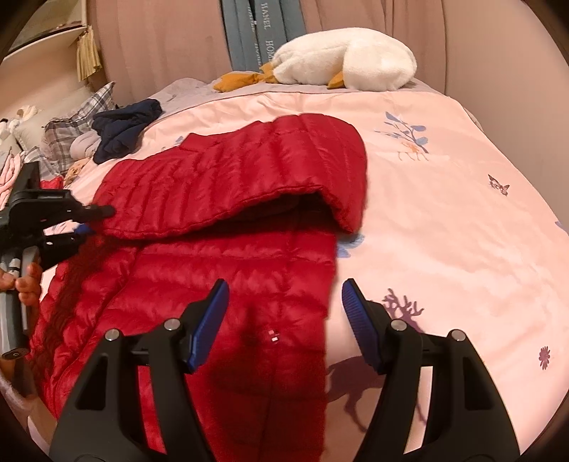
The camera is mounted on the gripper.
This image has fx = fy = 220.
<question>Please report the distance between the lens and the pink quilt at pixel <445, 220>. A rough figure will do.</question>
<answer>0.20 m.</answer>
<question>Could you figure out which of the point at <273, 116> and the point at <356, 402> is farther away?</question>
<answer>The point at <273, 116>.</answer>
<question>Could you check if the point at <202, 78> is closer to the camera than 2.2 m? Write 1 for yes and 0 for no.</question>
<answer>1</answer>
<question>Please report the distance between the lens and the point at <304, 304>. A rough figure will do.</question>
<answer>0.14 m.</answer>
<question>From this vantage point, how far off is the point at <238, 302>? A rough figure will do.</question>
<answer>0.15 m.</answer>
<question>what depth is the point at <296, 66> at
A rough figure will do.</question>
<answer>0.56 m.</answer>
